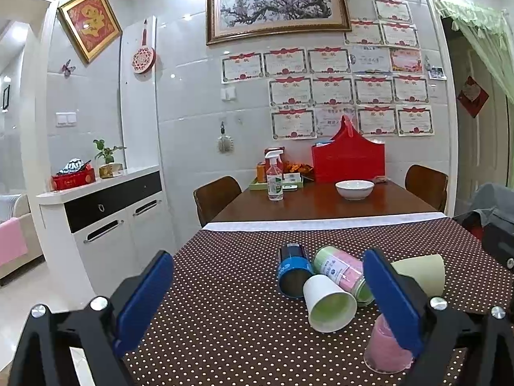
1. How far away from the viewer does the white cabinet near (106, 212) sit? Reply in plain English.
112.1 cm from the camera.
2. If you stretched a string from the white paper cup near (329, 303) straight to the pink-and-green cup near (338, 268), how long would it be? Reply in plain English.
Around 7.5 cm, point to point.
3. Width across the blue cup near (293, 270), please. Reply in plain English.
roughly 6.6 cm
